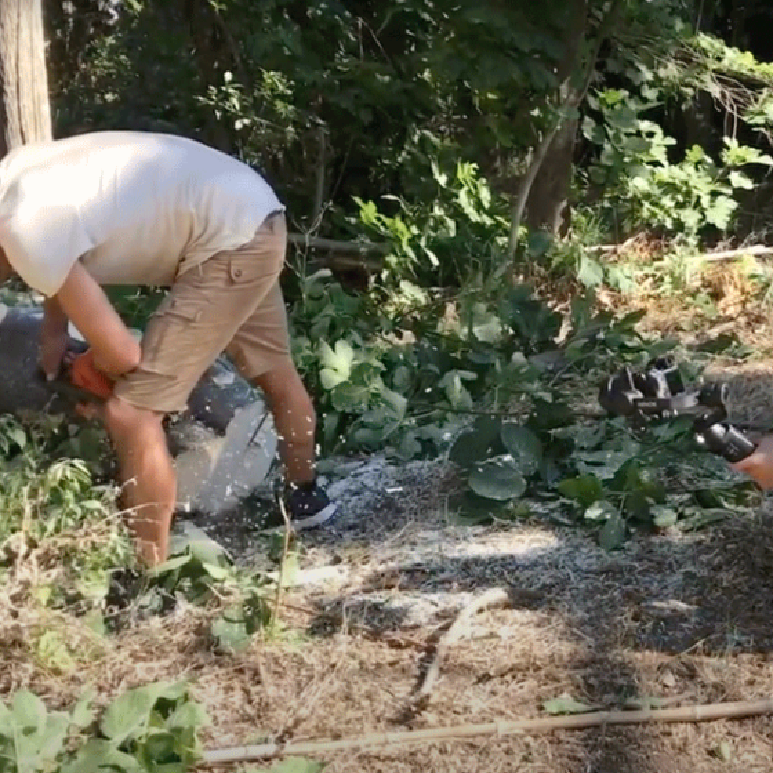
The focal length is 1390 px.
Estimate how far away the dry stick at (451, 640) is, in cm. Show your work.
Endpoints: (507, 588), (412, 703)
True size ≈ 35.6 cm
Size in pixels = √((507 − 412)² + (703 − 588)²) = 149 px
Distance = focal length × true size ÷ size in pixels = 1390 × 35.6 ÷ 149 = 332.1 cm
